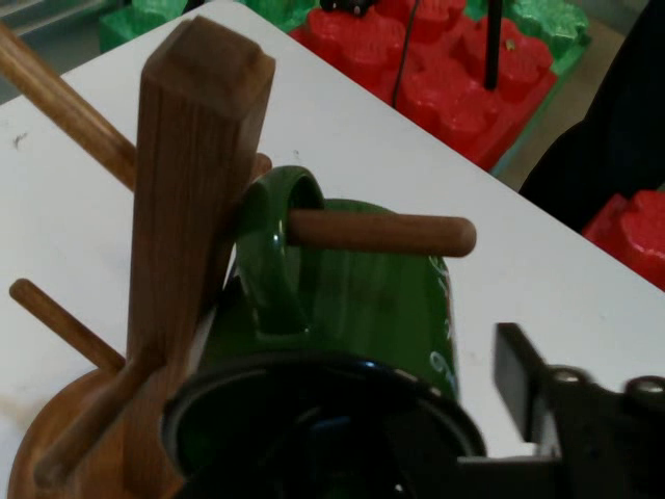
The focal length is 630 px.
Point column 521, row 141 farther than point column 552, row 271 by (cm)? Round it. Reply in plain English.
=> I'd say 48 cm.
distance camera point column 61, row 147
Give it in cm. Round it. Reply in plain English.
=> Depth: 52 cm.
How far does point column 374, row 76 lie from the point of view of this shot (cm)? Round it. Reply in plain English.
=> Close to 79 cm.
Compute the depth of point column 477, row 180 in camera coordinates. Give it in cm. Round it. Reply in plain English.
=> Close to 62 cm.
